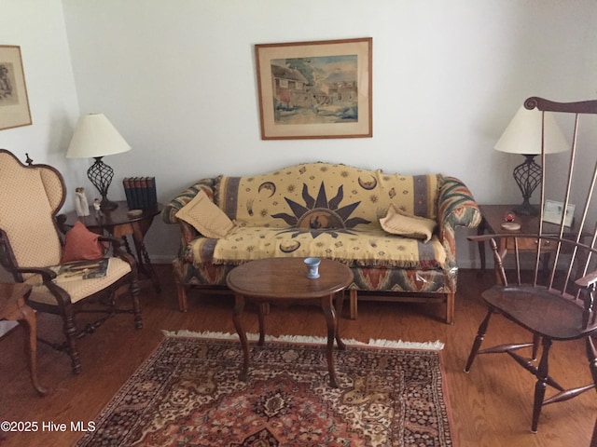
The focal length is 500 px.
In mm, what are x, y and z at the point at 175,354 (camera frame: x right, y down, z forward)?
(-735, 785, 2977)

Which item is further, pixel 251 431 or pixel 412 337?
pixel 412 337

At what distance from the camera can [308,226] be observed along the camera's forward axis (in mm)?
3760

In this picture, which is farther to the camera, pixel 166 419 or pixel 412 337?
pixel 412 337

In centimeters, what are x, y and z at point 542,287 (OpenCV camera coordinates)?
(125, 33, 254)

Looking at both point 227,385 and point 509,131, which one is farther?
point 509,131

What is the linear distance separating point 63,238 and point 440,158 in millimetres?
2842

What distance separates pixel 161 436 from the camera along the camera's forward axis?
231 centimetres

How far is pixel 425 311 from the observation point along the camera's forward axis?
3.37 meters

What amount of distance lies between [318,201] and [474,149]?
4.09 feet

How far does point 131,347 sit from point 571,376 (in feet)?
8.22

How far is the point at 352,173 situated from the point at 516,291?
5.31 ft

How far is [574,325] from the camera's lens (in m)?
2.17

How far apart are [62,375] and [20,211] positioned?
3.43ft

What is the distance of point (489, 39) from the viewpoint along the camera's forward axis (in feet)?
11.6

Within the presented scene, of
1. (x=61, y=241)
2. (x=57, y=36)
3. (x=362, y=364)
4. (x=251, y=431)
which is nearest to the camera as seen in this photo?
(x=251, y=431)

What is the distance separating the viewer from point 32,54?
3.61m

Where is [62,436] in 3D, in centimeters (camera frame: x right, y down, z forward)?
(-111, 100, 233)

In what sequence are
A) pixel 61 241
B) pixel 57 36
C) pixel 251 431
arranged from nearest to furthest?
pixel 251 431 → pixel 61 241 → pixel 57 36

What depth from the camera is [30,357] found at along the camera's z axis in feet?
8.49

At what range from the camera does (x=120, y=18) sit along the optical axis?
3.91 m

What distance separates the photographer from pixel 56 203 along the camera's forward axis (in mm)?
3268

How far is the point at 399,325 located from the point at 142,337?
1.66m
